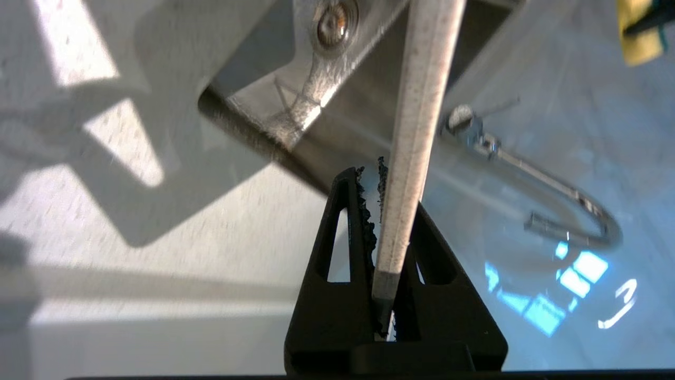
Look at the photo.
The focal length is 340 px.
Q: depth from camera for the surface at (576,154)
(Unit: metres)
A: The surface at (576,154) sits about 0.605 metres away.
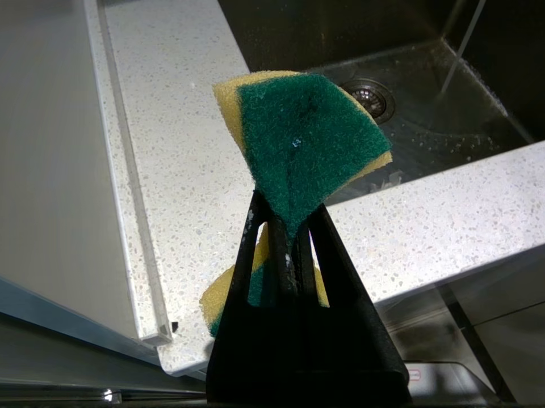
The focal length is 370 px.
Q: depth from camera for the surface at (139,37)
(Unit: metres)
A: The surface at (139,37) sits about 0.477 metres away.
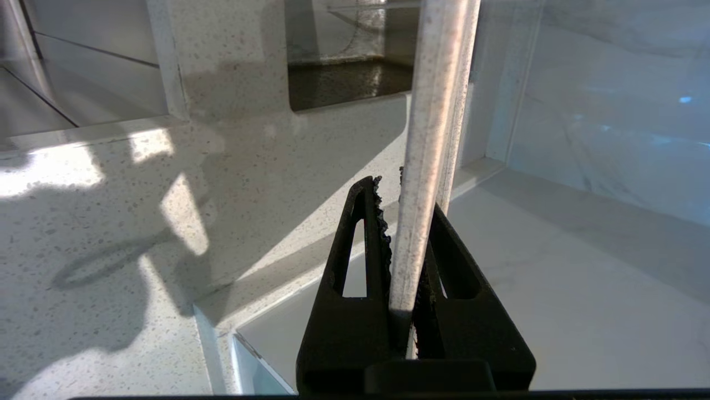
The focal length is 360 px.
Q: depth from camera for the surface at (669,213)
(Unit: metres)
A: The surface at (669,213) sits about 0.578 metres away.
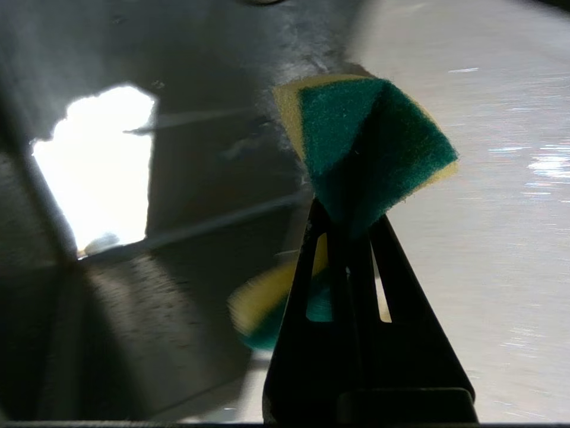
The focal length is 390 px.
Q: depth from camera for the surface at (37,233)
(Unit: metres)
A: The surface at (37,233) sits about 0.384 metres away.
